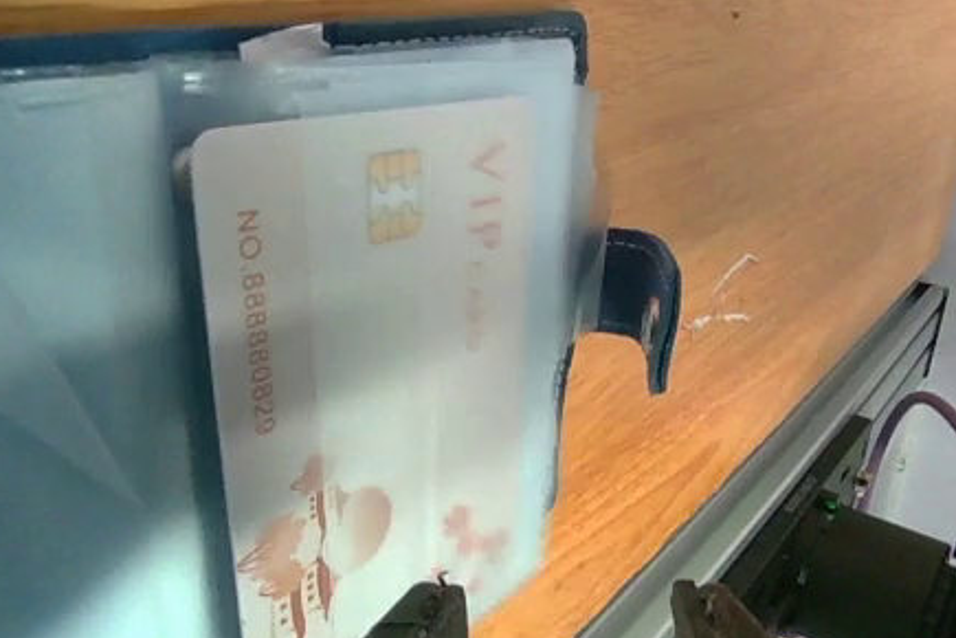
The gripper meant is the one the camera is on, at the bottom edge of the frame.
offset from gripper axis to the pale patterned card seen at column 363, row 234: left 0.026 m, then up 0.036 m
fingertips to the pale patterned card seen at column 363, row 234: 0.053 m
